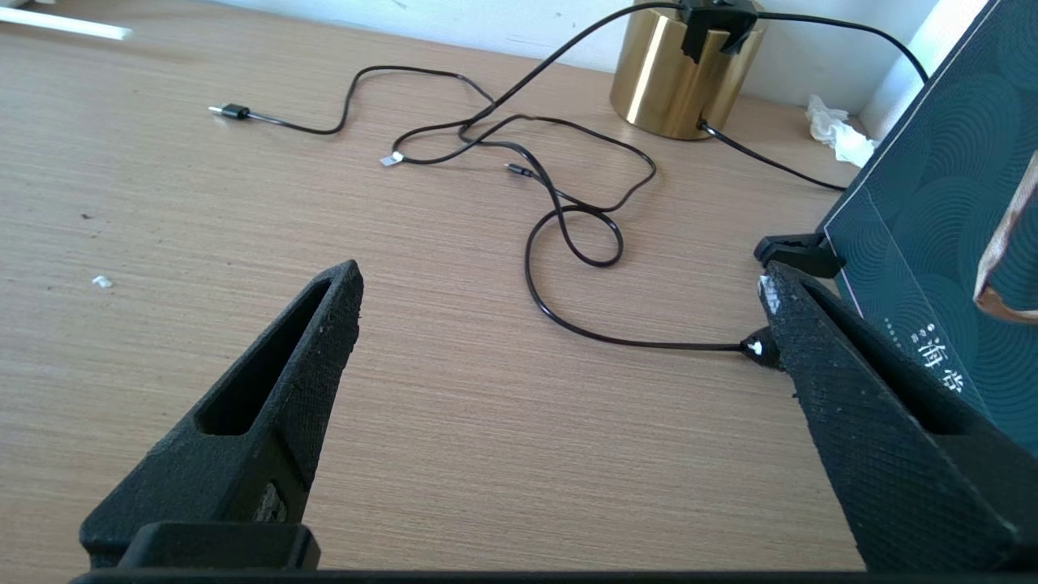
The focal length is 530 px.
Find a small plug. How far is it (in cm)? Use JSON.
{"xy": [229, 110], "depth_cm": 43.6}
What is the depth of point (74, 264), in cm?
32.6
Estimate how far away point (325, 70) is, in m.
0.51
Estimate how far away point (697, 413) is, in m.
0.32
